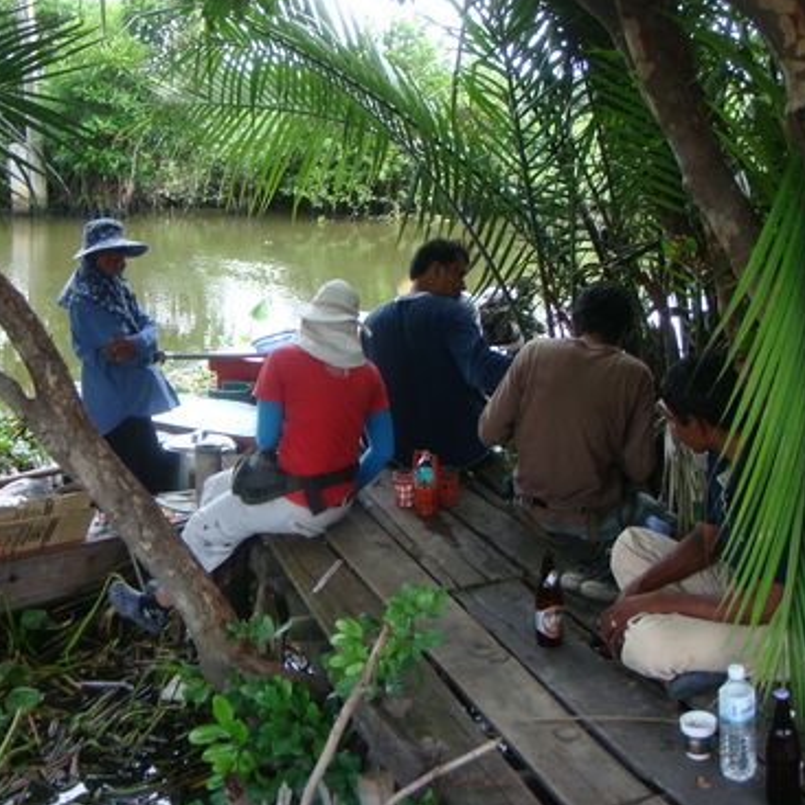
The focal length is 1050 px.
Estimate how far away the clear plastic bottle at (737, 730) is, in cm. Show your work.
Edge pixels: (737, 663), (738, 782)
True size ≈ 27.0 cm
Size in pixels = √((738 - 737)² + (782 - 663)²) = 119 px
Distance from the camera = focal length × true size / size in pixels = 1050 × 27.0 / 119 = 238.2 cm
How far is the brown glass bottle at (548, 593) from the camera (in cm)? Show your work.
Edge pixels: (549, 550), (548, 647)
True size ≈ 28.2 cm
Size in pixels = √((549 - 548)² + (647 - 550)²) = 97 px
Distance from the camera = focal length × true size / size in pixels = 1050 × 28.2 / 97 = 305.3 cm
